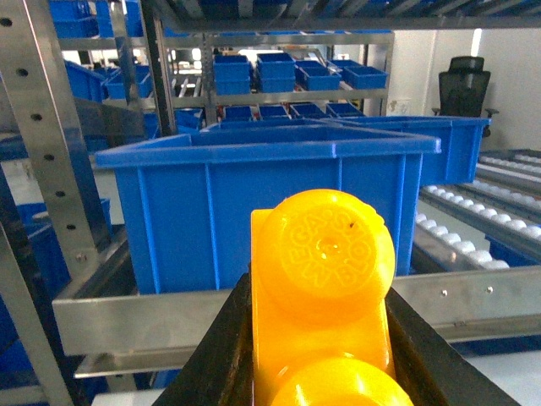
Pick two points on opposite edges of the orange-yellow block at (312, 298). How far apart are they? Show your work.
Physical size ≈ 2.8 cm
Edge pixels: (251, 300), (385, 296)
Apparent size = √((385 - 251)² + (300 - 296)²) = 134 px
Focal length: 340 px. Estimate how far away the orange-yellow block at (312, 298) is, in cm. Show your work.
Depth = focal length × physical size / apparent size = 340 × 2.8 / 134 = 7.1 cm
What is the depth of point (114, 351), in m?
0.390
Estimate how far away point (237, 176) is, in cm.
34.5
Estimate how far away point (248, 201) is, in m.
0.354
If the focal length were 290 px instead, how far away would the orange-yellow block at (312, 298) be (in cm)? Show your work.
Depth = focal length × physical size / apparent size = 290 × 2.8 / 134 = 6.1 cm
